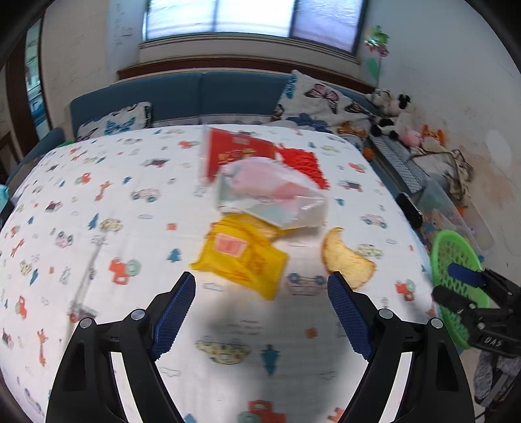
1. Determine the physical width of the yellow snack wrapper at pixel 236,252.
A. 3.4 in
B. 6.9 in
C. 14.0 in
A.
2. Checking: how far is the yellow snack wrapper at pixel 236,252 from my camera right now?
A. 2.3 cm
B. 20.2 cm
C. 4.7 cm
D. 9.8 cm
B.
